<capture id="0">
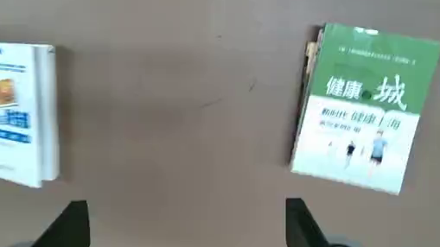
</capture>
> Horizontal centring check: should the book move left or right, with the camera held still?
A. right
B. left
B
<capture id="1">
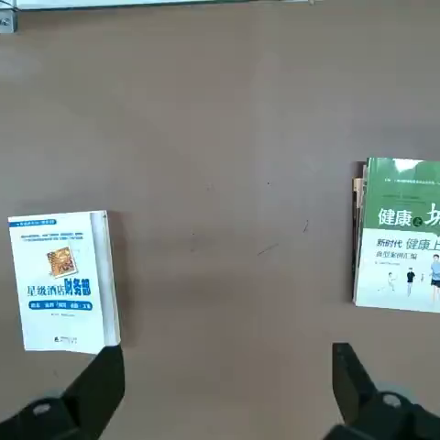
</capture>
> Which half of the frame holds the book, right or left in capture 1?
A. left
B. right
A
